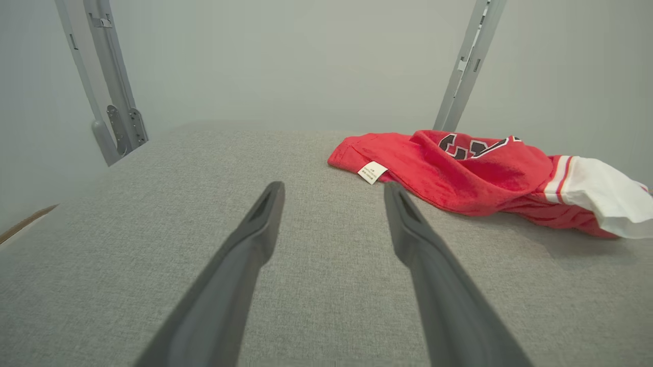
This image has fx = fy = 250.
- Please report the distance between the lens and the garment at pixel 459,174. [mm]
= 291
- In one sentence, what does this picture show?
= It shows a robot gripper's view of a grey surface with a rumpled red and white garment lying on it.
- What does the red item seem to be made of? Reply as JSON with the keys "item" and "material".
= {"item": "red item", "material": "fabric"}
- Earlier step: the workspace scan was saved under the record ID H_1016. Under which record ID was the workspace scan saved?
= Record ID H_1016
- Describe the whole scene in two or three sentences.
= A crumpled red and white piece of clothing lies on a grey, fabric-like surface, toward the right. Two dark gripper fingers reach in from the bottom of the view. Behind the surface are plain pale walls with metal uprights on the left and right.
